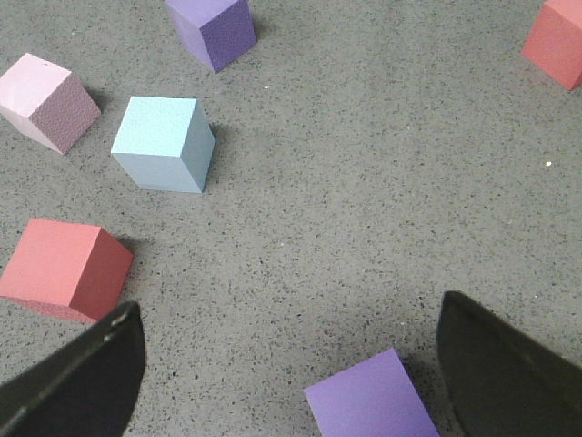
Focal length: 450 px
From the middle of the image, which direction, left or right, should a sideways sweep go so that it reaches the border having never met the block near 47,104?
right
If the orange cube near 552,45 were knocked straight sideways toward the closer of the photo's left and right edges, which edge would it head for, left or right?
right
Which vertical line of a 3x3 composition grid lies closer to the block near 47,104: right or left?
left
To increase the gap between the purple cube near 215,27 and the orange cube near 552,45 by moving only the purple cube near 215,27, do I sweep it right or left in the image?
left
